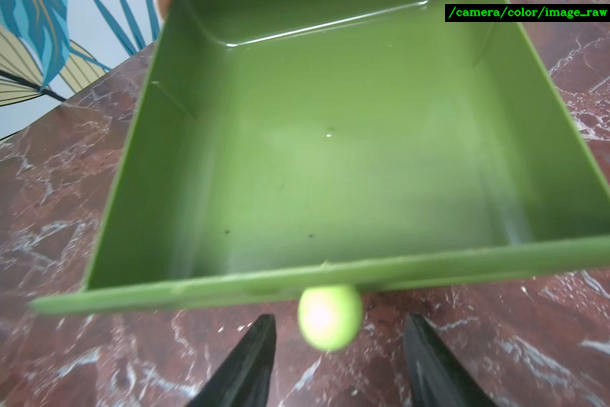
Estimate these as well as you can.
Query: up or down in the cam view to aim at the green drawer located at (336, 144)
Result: up
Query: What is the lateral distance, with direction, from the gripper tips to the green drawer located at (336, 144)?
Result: 0.3 centimeters to the left
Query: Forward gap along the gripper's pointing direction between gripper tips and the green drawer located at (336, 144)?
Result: 8.3 centimeters
